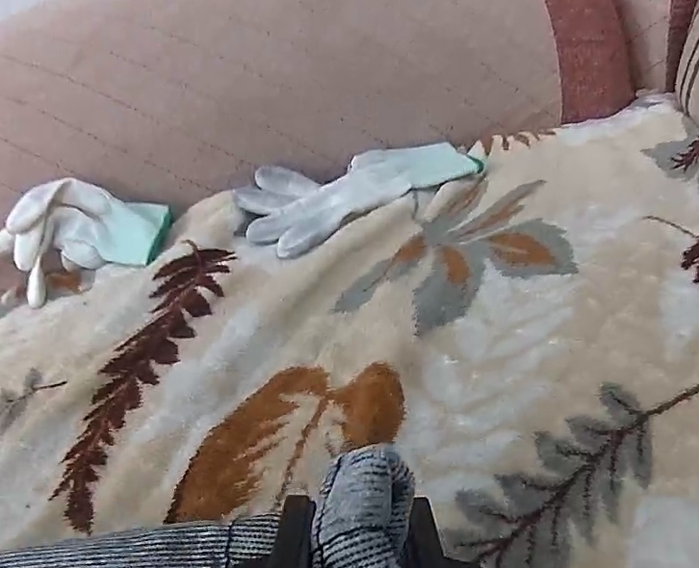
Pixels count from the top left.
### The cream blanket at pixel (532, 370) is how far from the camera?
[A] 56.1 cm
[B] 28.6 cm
B

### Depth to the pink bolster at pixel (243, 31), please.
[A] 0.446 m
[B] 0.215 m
A

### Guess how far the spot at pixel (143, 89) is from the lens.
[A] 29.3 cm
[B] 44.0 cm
B

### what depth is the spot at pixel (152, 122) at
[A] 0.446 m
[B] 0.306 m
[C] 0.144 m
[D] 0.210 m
A

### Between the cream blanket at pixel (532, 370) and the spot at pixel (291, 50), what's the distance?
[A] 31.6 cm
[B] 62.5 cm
A

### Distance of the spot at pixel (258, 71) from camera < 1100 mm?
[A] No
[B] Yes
B

